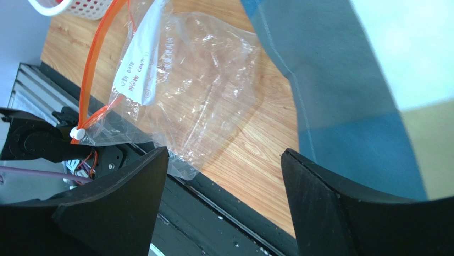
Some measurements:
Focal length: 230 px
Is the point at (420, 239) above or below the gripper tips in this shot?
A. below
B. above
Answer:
A
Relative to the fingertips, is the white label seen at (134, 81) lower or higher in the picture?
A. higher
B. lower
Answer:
A
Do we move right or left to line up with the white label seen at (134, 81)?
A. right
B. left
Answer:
B
